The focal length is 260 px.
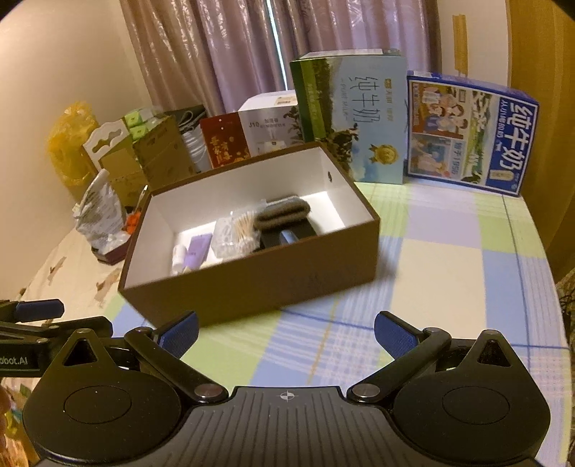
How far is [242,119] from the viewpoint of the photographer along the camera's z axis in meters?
0.523

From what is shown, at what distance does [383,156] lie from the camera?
48.9cm

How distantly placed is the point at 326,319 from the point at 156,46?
194.6 centimetres

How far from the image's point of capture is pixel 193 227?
1.779 feet

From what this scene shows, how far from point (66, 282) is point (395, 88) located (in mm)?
1446

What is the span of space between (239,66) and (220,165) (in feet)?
3.471

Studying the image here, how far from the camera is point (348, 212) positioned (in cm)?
42.5

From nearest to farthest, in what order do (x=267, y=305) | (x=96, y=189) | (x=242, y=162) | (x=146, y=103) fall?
(x=267, y=305)
(x=242, y=162)
(x=96, y=189)
(x=146, y=103)

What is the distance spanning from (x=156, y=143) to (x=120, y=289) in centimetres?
107.3

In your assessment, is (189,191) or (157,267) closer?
(157,267)

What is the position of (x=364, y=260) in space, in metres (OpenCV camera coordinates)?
(0.101, 0.016, 0.340)

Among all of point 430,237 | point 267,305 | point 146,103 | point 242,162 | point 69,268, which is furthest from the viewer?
point 146,103

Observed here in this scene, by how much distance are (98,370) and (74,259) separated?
4.832ft

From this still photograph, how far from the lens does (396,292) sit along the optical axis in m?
0.358

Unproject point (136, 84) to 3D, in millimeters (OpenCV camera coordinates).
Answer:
(-1095, -1189, 1459)

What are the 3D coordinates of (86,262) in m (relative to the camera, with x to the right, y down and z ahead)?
(-0.963, 0.070, 1.034)

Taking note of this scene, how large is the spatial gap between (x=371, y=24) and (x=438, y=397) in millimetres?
1425

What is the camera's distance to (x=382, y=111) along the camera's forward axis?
0.420 metres

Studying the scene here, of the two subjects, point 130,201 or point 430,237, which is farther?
point 130,201

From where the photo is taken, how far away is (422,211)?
1.507 feet

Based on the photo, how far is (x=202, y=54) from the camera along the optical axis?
1.204m

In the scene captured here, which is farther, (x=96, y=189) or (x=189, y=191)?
(x=96, y=189)

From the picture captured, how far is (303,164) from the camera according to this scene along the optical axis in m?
0.494
